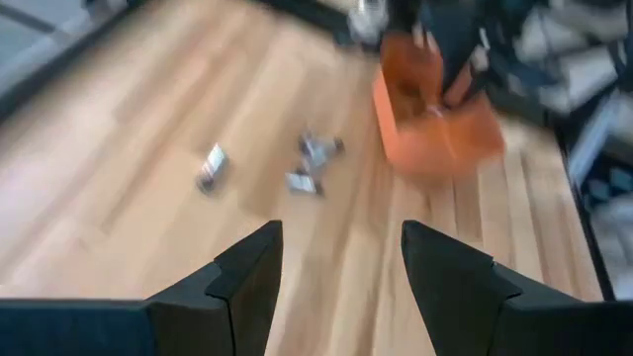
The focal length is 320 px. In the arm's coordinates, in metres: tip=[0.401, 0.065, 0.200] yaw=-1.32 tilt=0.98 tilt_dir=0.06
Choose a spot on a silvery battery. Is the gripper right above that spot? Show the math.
Silvery battery: pixel (216, 161)
Where the gripper would land: (267, 338)
Error right in the picture ≈ -0.073 m
Error up in the picture ≈ 0.177 m
Picture right, in the arm's axes = (cos(yaw), sin(yaw)) = (cos(-1.32), sin(-1.32)) = (0.248, -0.969)
Picture up, in the arm's axes = (-sin(yaw), cos(yaw)) = (0.969, 0.248)
Move = error right · picture right + error up · picture up = -0.073 · (0.248, -0.969) + 0.177 · (0.969, 0.248) = (0.153, 0.115) m
New position = tip + move = (0.401, 0.065) + (0.153, 0.115) = (0.554, 0.180) m
Length of the move = √(0.153² + 0.115²) = 0.191 m
Lined up (within 0.02 m)? 0.191 ≥ 0.02, so no
